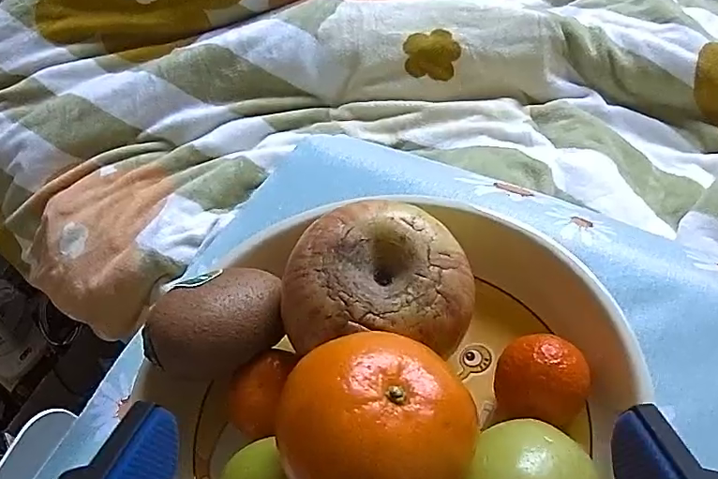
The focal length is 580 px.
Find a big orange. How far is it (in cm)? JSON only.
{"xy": [375, 425], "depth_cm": 14.5}
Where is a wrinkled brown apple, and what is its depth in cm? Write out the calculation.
Location: (375, 263)
Endpoints: (283, 276), (474, 279)
Apparent size = sqrt((474 - 283)**2 + (279 - 276)**2) = 191 px
True size ~ 6.7 cm
Distance from the camera = focal length * true size / apparent size = 580 * 6.7 / 191 = 20.3 cm
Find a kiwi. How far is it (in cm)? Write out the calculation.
Location: (208, 323)
Endpoints: (209, 276), (216, 378)
Apparent size = sqrt((216 - 209)**2 + (378 - 276)**2) = 102 px
True size ~ 3.9 cm
Distance from the camera = focal length * true size / apparent size = 580 * 3.9 / 102 = 22.2 cm
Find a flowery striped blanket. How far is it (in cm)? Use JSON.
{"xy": [609, 44], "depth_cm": 58.1}
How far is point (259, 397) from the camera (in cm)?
20.4
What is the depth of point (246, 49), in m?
0.66
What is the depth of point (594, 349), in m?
0.21
